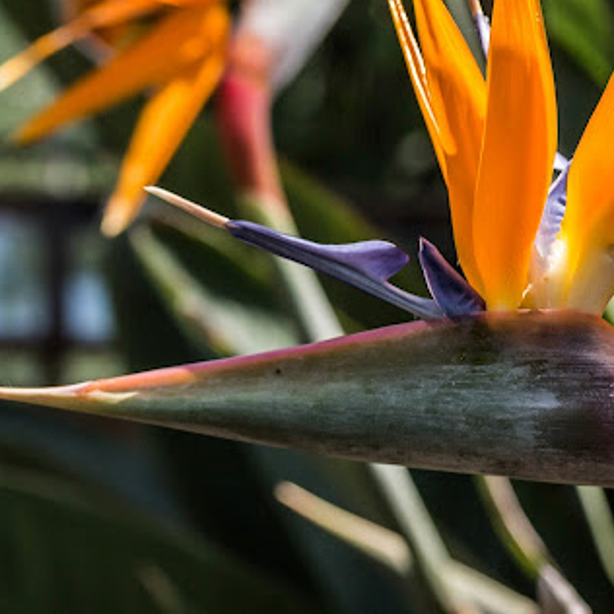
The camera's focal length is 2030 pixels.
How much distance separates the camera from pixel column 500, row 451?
46.7 cm
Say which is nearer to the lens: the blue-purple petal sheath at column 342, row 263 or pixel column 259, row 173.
the blue-purple petal sheath at column 342, row 263
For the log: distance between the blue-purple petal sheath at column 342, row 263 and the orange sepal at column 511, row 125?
5.3 cm
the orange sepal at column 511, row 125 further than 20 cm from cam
yes
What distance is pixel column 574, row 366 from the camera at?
47.4 cm
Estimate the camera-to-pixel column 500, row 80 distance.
48.9 cm
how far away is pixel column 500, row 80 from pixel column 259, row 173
27.4 cm
